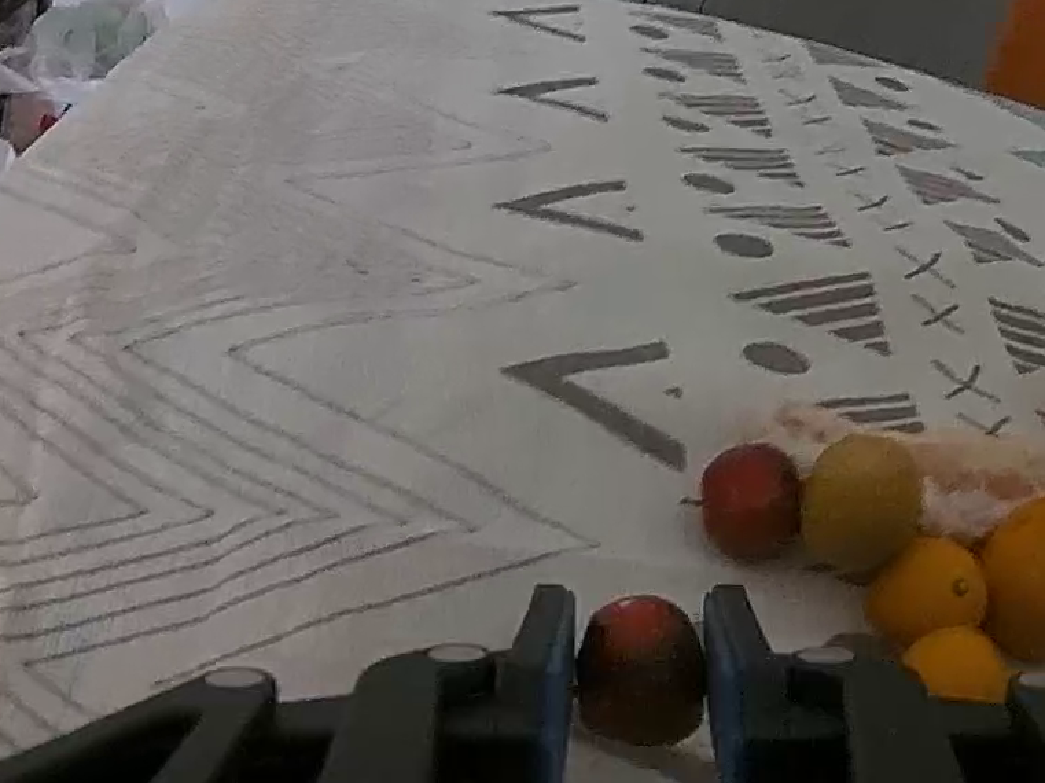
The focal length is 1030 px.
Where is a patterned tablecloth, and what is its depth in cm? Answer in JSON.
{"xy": [245, 345], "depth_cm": 22.5}
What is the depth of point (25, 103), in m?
1.36
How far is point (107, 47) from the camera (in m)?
1.38
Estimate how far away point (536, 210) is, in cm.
30.5
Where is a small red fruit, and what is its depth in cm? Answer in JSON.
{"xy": [643, 671], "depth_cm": 13.1}
